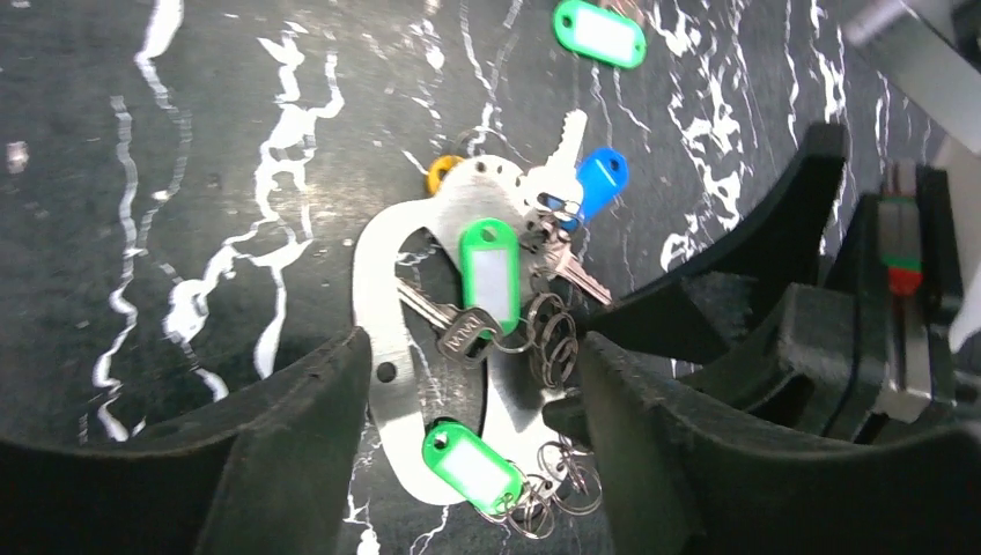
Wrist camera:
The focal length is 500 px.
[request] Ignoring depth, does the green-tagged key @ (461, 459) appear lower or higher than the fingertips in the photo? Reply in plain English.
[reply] In the photo, the green-tagged key @ (461, 459) appears lower than the fingertips.
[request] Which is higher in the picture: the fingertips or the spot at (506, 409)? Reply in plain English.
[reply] In the picture, the fingertips appear higher than the spot at (506, 409).
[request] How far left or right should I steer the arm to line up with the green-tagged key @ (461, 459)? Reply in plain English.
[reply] Something like 6 mm to the left.
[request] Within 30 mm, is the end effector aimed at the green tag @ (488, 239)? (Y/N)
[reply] Y
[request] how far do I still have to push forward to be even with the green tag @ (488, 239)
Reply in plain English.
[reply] Around 60 mm to go.
